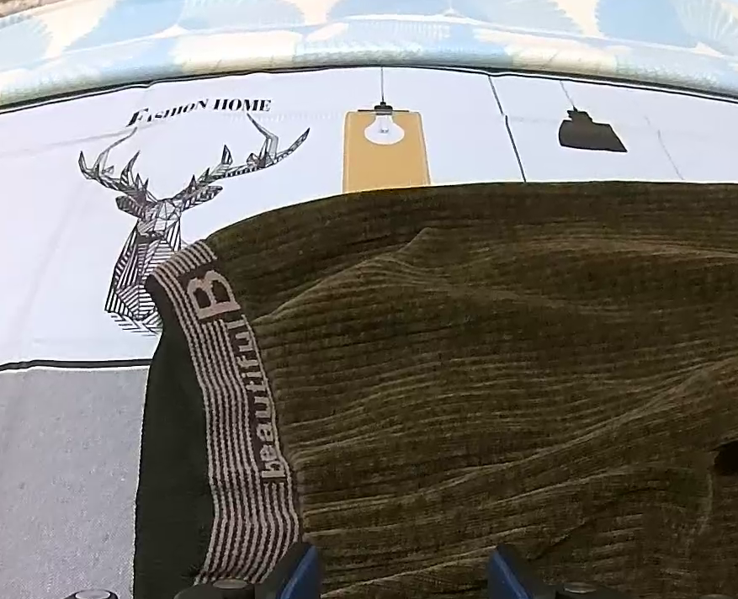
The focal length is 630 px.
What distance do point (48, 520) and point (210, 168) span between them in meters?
0.271

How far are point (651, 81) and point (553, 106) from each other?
0.139 m

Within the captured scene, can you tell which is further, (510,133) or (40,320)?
(510,133)

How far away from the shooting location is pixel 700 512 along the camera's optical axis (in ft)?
0.766

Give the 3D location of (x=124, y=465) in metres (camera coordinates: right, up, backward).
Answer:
(-0.123, -0.078, -0.287)

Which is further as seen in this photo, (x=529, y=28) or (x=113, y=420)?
(x=529, y=28)

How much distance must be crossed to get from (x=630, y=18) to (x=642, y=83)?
0.162 meters

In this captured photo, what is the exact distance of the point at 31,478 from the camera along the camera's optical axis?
0.281 metres

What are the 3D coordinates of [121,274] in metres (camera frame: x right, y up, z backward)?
(-0.156, 0.020, -0.374)

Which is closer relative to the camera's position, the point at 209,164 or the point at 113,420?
the point at 113,420

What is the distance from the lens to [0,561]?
0.819 ft

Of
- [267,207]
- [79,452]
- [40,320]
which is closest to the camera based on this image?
[79,452]

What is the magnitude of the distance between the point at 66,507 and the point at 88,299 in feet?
0.451

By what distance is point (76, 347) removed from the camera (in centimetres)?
33.7

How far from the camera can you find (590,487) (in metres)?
0.234

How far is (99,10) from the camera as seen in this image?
0.666 meters

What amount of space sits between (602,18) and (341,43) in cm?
31.3

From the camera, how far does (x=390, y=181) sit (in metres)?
0.428

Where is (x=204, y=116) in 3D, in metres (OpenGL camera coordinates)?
(-0.135, 0.155, -0.492)

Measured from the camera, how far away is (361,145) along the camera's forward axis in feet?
1.502

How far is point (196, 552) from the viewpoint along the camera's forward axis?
245 millimetres

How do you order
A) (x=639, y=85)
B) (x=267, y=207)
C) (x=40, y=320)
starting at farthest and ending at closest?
1. (x=639, y=85)
2. (x=267, y=207)
3. (x=40, y=320)

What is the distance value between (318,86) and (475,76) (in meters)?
0.140
